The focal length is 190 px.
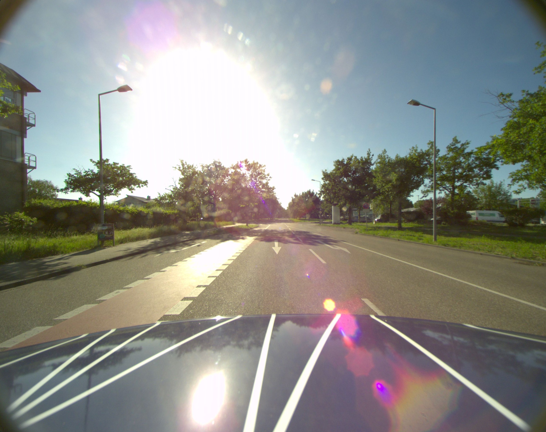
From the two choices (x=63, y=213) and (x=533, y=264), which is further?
(x=63, y=213)

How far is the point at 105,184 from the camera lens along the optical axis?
38.5ft

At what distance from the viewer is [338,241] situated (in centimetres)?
1358

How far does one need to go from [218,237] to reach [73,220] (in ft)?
36.2

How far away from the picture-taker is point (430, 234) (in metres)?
15.4

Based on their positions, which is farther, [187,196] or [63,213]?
[187,196]

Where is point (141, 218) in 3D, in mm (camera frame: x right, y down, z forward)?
(-13709, 64, 19815)

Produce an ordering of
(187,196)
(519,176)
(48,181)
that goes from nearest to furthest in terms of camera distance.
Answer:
(519,176) → (187,196) → (48,181)

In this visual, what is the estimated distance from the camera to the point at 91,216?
49.0ft

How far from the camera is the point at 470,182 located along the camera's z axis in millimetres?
21102

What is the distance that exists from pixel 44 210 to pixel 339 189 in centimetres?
2935

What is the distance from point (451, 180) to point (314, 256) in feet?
74.2

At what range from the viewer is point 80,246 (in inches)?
387

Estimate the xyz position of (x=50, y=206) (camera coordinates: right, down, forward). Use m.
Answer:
(-17.38, -0.92, 14.87)

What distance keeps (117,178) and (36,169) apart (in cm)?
1117

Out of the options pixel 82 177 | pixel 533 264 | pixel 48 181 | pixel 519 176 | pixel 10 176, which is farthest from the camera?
pixel 48 181

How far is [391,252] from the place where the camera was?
9.45 m

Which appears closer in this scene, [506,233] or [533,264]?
[533,264]

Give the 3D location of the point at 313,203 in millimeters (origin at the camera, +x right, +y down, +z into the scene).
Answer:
(12523, -4867, 61477)

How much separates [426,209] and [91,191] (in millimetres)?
54357

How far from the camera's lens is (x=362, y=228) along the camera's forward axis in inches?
926

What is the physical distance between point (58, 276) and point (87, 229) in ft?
40.2

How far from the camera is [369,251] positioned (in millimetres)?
9736
